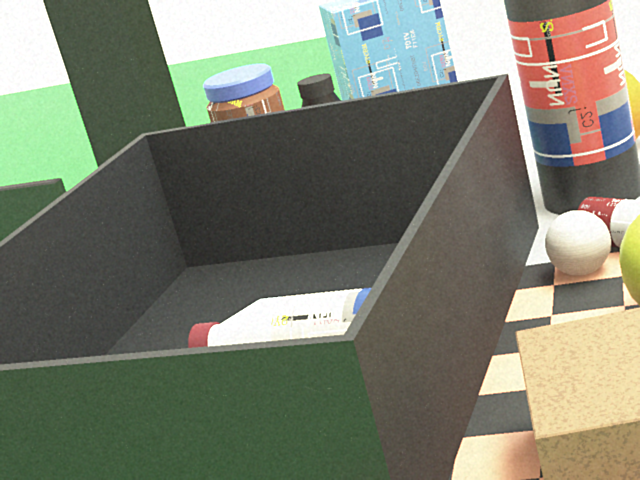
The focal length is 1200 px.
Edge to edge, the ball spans 4.1 cm.
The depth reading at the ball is 77.3 cm.
